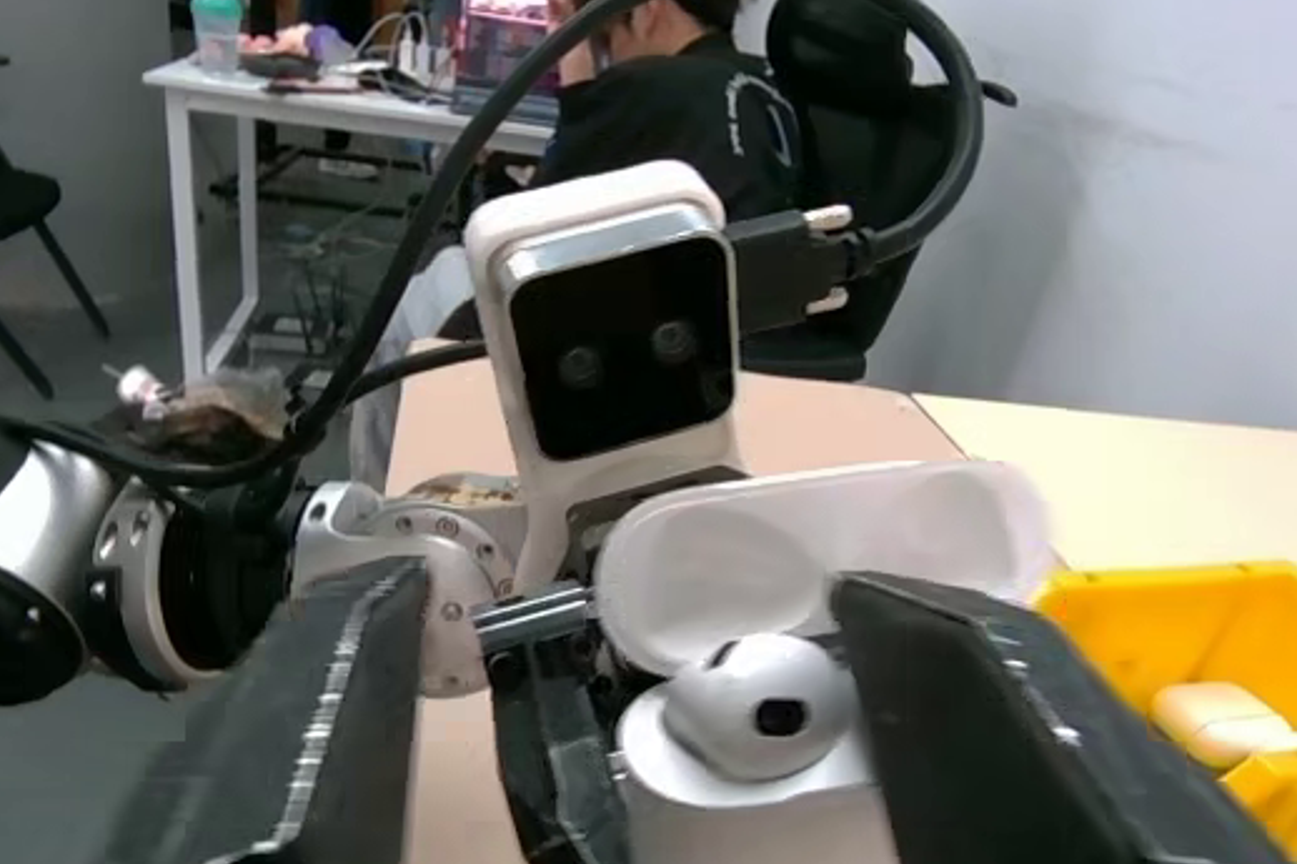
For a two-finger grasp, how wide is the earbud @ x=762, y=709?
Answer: Around 1.6 cm.
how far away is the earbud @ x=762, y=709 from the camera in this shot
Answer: Around 10.9 cm.
